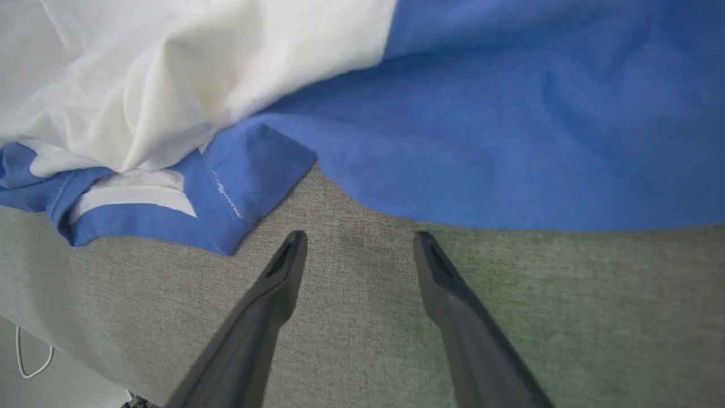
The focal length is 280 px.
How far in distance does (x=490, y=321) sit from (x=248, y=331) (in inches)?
2.39

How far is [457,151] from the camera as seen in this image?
0.097m

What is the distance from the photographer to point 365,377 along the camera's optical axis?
10.7 cm

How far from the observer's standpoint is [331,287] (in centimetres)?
11.4

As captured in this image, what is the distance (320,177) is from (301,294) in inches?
1.97

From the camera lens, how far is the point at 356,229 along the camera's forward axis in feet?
0.369

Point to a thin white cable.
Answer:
(40, 370)

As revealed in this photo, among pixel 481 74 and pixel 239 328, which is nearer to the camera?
pixel 239 328

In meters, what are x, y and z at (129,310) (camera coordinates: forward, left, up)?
(0.162, 0.137, -0.063)

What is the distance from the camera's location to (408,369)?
10.1cm

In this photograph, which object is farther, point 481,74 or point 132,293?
point 132,293

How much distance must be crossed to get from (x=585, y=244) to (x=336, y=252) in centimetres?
8.6

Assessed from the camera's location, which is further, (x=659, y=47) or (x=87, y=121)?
(x=87, y=121)

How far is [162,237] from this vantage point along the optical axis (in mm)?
148

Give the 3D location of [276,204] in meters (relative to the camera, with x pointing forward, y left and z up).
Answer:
(0.126, 0.038, -0.001)

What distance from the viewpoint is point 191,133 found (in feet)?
0.408

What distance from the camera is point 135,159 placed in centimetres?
12.2

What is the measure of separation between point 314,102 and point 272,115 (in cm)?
1.8
